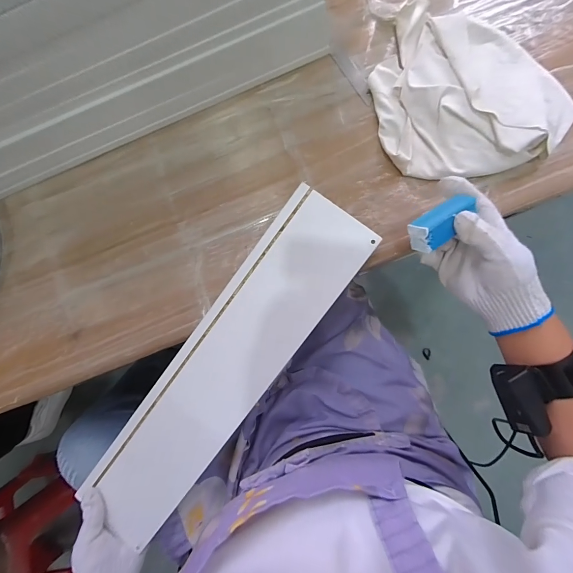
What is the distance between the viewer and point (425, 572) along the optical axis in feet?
0.619

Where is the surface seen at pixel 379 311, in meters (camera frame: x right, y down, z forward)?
(0.345, 0.093, 1.159)

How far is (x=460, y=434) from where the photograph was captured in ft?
3.455

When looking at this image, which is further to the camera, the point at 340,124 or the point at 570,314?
the point at 570,314

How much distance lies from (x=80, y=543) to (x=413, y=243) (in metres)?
0.540

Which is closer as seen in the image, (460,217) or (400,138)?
(460,217)

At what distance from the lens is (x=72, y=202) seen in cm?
44.1

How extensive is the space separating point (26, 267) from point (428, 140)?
0.567m

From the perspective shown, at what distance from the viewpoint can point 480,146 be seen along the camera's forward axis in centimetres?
37.2

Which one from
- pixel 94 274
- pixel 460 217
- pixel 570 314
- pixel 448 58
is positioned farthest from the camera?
pixel 570 314

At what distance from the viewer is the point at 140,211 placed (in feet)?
1.423

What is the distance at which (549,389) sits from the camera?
0.304 metres

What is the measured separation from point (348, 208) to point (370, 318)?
0.595 feet

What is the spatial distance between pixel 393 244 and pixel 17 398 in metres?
0.545

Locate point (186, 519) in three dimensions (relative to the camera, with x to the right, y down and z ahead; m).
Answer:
(-0.142, 0.331, 0.442)

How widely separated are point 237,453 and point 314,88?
519mm

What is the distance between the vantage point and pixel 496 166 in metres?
0.377

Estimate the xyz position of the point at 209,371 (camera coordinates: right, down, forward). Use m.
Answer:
(-0.100, 0.110, 0.402)

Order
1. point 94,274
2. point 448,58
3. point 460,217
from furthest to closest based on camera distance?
point 94,274
point 448,58
point 460,217

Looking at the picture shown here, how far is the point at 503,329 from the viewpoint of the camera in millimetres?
322

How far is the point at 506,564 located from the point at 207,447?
328 millimetres

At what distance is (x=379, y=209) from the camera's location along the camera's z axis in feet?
1.328

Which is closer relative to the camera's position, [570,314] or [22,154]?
[22,154]
